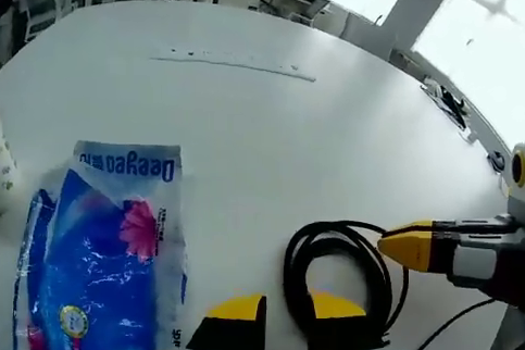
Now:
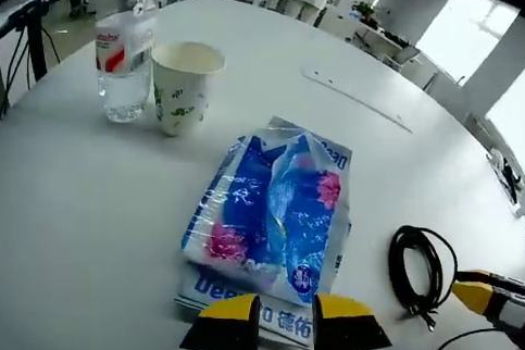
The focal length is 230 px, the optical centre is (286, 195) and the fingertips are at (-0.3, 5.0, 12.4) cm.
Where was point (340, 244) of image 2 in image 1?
[174, 311]
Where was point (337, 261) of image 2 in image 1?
[175, 337]
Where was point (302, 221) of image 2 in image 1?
[109, 294]
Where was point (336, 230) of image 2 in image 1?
[167, 288]
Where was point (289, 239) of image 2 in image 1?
[92, 334]
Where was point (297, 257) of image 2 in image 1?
out of view
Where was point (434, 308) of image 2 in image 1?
[387, 330]
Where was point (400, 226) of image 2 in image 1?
[301, 227]
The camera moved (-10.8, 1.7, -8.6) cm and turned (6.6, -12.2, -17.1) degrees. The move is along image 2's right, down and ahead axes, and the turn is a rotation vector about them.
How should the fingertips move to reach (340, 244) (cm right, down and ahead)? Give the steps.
Match in image 1: (174, 311)
Lens distortion: too large to triangulate
Depth by eye ~ 20.2 cm
Right of the camera ~ 5.0 cm
Down from the camera ~ 4.4 cm
Offset = (right, down, depth) - fingertips = (5.0, 4.4, 20.2) - (-0.3, 5.0, 12.4) = (5.3, -0.6, 7.8) cm
Between the fingers? no
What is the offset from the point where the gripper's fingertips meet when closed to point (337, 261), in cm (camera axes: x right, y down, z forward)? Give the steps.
Match in image 1: (175, 337)
Lens distortion: too large to triangulate
Depth by eye ~ 19.3 cm
Right of the camera ~ 4.5 cm
Down from the camera ~ 5.8 cm
Offset = (right, down, depth) - fingertips = (4.5, 5.8, 19.3) - (-0.3, 5.0, 12.4) = (4.8, 0.8, 6.9) cm
Between the fingers? no
